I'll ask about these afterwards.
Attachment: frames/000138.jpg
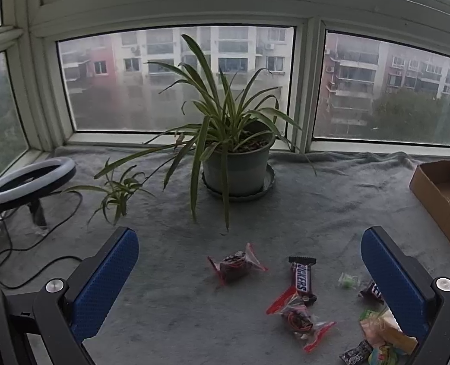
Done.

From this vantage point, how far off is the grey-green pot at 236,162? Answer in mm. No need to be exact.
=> 448 mm.
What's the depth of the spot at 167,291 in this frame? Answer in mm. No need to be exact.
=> 355 mm.
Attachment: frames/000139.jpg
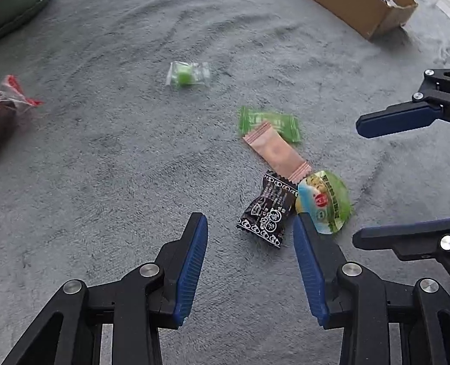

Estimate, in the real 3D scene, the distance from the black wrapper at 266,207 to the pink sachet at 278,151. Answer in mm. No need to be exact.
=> 43 mm.
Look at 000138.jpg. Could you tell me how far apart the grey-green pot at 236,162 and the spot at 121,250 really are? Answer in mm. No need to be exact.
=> 358 mm.
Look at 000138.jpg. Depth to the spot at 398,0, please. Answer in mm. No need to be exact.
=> 352 mm.
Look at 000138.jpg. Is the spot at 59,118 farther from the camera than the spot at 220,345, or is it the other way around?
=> The spot at 59,118.
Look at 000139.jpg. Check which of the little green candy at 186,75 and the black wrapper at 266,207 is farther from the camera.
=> The little green candy.
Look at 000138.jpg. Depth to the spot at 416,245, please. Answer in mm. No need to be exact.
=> 381 mm.
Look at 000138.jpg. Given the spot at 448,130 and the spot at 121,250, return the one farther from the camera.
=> The spot at 448,130.
